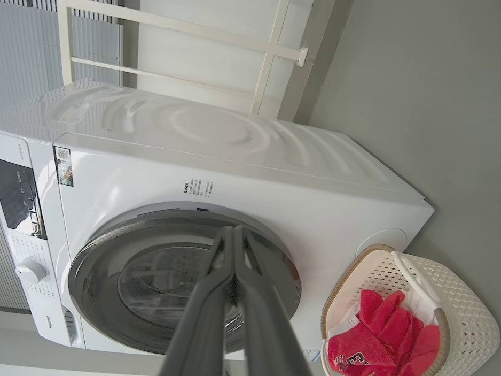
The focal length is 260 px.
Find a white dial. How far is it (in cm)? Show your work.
Pixel: (29, 271)
Endpoints: (21, 261), (39, 281)
Size in the image = √((39 - 21)² + (281 - 261)²) = 27 px
Actual size ≈ 5.5 cm
Distance = focal length × actual size / size in the image = 260 × 5.5 / 27 = 53.0 cm
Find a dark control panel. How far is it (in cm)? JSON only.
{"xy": [14, 198], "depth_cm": 45.9}
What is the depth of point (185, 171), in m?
0.421
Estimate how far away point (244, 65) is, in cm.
113.1
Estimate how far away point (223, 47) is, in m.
1.091
